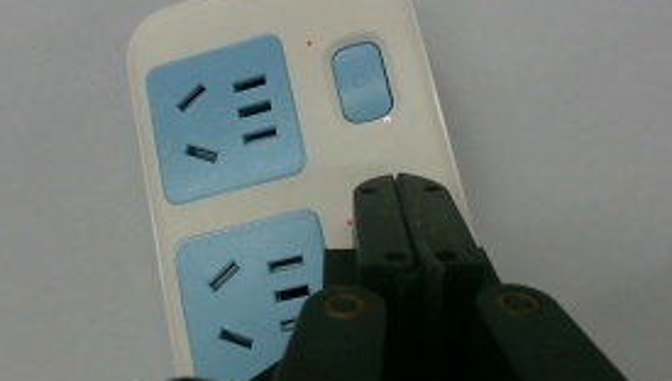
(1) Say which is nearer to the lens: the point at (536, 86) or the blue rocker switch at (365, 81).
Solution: blue rocker switch at (365, 81)
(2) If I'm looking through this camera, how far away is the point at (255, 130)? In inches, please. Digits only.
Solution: 4.8
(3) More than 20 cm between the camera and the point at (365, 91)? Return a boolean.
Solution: False
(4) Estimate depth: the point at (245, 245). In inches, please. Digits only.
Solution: 4.7
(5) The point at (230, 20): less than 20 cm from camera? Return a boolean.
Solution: True
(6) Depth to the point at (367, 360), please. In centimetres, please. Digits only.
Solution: 6.1
